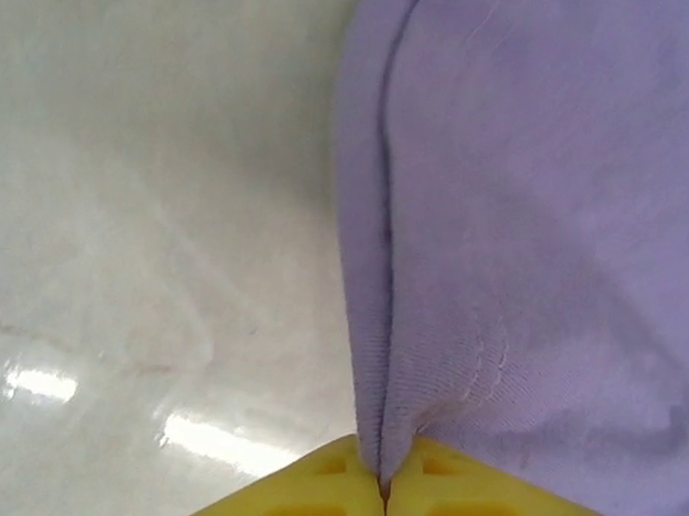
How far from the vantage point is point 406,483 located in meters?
0.07

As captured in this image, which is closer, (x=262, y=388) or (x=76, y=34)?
(x=76, y=34)

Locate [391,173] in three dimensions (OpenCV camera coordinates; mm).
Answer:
(11, -20, 141)

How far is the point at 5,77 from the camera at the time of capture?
13.3 cm

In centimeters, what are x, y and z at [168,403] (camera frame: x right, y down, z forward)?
(-4.4, 3.7, 15.4)

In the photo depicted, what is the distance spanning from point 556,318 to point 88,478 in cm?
12.8

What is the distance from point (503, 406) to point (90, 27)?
0.14 m

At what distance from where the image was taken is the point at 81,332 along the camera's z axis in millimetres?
147

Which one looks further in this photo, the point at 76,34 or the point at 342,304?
the point at 342,304

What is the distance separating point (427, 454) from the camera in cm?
8.3

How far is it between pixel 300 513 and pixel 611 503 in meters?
0.14

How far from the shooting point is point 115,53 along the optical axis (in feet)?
0.44

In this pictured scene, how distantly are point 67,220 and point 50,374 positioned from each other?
3.8cm

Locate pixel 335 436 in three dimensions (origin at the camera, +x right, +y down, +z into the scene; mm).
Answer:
(-2, 48, 162)

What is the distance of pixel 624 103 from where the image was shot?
0.496 ft

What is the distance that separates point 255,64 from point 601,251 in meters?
0.10

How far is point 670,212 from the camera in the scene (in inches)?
6.31

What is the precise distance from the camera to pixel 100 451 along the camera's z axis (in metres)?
0.15

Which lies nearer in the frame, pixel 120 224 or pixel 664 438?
pixel 120 224

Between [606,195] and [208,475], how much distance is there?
0.426 feet

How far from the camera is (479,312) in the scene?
0.15 meters
